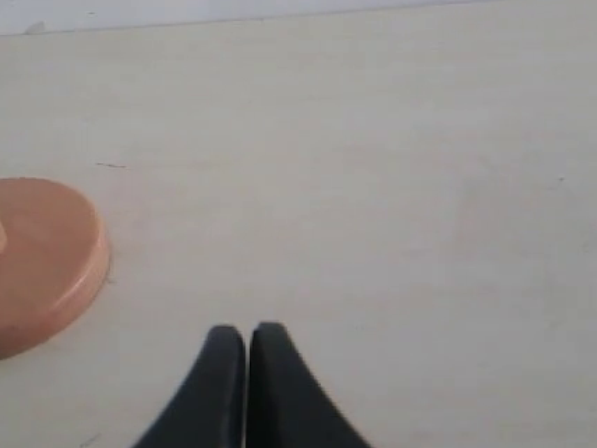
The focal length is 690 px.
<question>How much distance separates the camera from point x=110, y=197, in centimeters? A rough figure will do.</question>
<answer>44</answer>
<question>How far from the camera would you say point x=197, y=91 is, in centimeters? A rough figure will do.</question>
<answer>54</answer>
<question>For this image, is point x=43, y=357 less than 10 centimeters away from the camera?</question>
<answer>No.</answer>
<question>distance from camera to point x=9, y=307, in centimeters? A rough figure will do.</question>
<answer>33</answer>
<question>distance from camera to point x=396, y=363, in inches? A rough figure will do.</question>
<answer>13</answer>
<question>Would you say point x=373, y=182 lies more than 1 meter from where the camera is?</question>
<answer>No.</answer>
